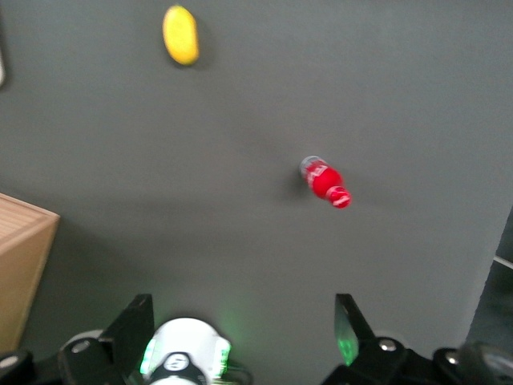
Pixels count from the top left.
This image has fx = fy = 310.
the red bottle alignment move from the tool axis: Right: 10.5 centimetres, up: 3.2 centimetres.
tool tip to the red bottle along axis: 31.2 centimetres.
